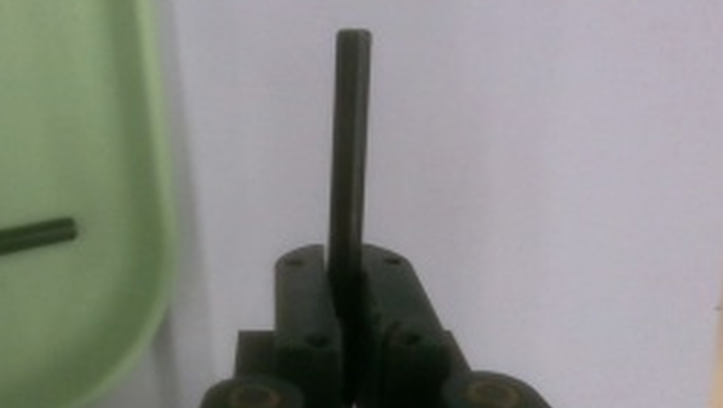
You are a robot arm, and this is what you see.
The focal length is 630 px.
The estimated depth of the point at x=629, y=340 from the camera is 23.7 centimeters.
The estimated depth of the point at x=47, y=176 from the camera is 10.9 centimeters.
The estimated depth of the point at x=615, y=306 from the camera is 22.8 centimeters.
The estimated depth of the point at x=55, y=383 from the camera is 10.7 centimeters.
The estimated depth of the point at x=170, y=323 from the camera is 12.8 centimeters.
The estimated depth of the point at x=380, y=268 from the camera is 9.5 centimeters.
